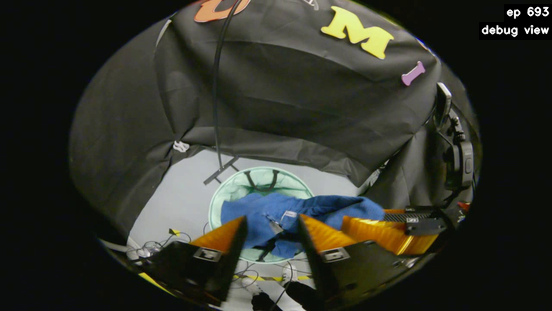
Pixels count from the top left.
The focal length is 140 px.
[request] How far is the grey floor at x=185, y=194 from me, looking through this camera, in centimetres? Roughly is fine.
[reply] 72 centimetres.
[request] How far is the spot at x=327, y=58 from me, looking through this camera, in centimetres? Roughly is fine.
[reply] 37 centimetres.
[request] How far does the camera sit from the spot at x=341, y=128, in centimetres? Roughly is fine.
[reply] 68 centimetres.
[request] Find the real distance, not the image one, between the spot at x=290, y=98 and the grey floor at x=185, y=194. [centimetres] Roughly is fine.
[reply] 87 centimetres.
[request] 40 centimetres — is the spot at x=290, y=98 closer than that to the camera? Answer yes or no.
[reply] No.
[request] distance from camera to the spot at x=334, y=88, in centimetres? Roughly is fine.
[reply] 49 centimetres.
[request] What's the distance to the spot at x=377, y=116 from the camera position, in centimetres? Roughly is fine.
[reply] 55 centimetres.
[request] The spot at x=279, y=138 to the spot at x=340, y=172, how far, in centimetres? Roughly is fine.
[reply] 57 centimetres.
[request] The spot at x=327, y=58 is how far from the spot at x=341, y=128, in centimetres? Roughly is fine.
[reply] 43 centimetres.
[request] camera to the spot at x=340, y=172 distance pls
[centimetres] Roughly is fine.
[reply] 97 centimetres.
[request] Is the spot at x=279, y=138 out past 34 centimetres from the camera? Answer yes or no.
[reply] Yes.
